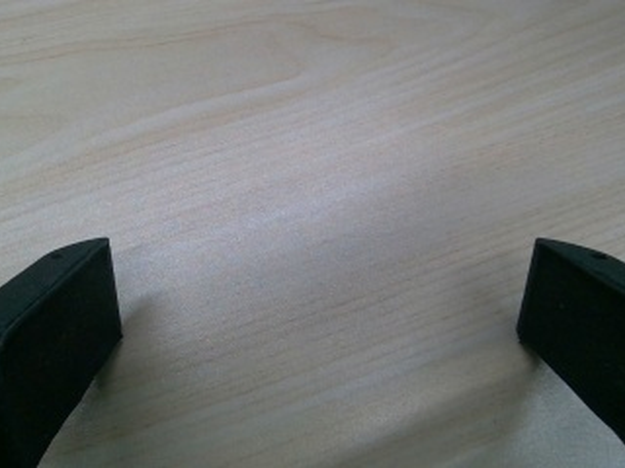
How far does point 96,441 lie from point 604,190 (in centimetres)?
14.3

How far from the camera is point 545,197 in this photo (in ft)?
0.396

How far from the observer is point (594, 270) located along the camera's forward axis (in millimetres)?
75

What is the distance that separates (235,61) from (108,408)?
10.6 centimetres

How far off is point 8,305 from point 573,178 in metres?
0.137

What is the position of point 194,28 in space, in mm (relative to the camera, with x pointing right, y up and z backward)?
(-40, 70, -140)

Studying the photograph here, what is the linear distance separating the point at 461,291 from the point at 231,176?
0.221 feet

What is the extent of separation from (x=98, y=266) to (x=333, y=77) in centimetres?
9.2

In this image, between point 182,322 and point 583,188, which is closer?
point 182,322

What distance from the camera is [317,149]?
0.401ft

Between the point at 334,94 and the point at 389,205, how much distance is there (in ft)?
0.133

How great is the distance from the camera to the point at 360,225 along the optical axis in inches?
4.46

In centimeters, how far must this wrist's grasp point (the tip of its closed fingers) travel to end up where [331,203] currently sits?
1.5

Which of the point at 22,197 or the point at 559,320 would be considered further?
the point at 22,197

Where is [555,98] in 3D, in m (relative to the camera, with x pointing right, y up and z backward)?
(0.075, 0.042, -0.136)

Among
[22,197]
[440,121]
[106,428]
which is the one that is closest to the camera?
[106,428]

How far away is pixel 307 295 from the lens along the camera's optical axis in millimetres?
104

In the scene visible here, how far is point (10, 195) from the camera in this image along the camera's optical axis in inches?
4.28

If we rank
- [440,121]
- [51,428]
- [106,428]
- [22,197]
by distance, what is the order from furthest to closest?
[440,121]
[22,197]
[106,428]
[51,428]

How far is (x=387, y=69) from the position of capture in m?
0.136

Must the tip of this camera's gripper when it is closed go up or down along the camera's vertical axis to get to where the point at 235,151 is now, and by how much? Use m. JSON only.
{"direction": "up", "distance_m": 0.030}

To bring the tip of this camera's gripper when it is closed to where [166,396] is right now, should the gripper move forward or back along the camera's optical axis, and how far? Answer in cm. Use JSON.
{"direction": "back", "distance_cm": 2.2}

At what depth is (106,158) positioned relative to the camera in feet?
0.382

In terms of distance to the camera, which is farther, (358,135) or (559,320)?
(358,135)

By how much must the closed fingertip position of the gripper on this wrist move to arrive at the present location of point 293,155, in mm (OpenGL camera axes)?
(-7, 29, -8)

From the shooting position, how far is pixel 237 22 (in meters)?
0.142

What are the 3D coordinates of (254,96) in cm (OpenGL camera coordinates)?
(-1.8, 4.2, -12.8)
